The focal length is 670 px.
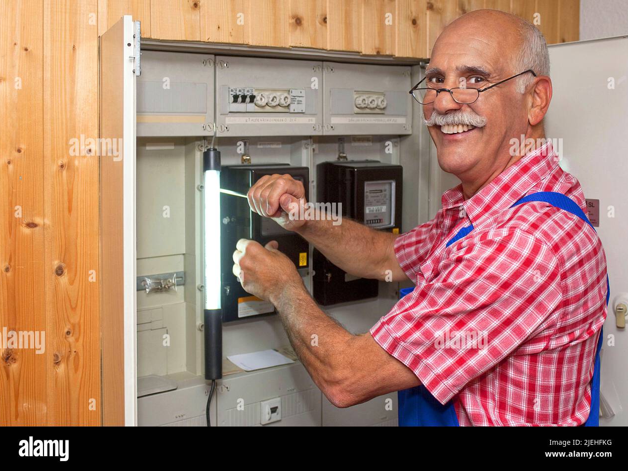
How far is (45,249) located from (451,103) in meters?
1.19

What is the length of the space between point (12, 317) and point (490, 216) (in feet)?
4.31

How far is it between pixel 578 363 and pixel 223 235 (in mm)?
1264

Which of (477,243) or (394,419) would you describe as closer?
(477,243)

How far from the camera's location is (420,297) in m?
1.51

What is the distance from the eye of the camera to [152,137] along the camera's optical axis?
7.37 ft

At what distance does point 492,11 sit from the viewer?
170cm

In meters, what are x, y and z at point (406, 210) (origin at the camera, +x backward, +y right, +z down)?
(-2.80, 0.39, -0.11)

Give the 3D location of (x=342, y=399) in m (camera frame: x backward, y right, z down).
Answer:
(-1.56, 0.07, 0.39)

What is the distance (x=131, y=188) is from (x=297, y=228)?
2.11 feet

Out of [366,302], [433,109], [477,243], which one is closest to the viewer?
[477,243]

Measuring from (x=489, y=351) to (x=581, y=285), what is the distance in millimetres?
262

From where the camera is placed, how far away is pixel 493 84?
165 cm

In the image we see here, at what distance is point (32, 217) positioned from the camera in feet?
6.10

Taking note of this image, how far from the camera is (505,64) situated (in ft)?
5.42

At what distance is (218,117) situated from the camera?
7.20 feet

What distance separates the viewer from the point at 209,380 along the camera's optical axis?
232cm

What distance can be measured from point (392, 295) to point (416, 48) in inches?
40.0

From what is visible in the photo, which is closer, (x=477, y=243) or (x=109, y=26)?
(x=477, y=243)

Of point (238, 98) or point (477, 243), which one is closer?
point (477, 243)

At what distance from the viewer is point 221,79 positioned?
86.3 inches

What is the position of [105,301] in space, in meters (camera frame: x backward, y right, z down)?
(-1.90, -0.59, 0.19)

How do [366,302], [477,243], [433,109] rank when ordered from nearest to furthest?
[477,243] → [433,109] → [366,302]
